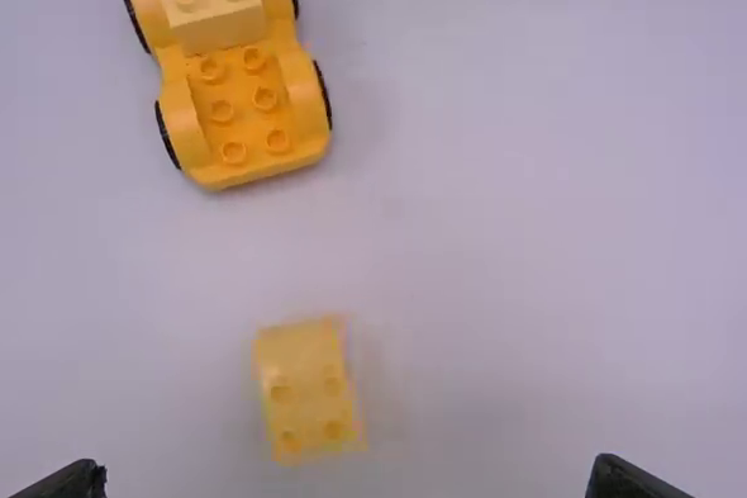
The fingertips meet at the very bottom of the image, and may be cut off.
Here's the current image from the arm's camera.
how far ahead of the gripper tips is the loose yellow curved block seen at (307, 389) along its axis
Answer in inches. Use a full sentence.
For the fingertips to be even with the loose yellow curved block seen at (307, 389), the arm must advance 2.8 in.
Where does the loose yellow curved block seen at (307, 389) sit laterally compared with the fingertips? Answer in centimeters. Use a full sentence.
I need to move sideways to line up with the loose yellow curved block seen at (307, 389), and the move is 1.3 cm to the left.
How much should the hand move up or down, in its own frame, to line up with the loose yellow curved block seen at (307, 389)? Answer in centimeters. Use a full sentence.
The up/down move of the end effector in its own frame that lines it up with the loose yellow curved block seen at (307, 389) is 2.8 cm down.
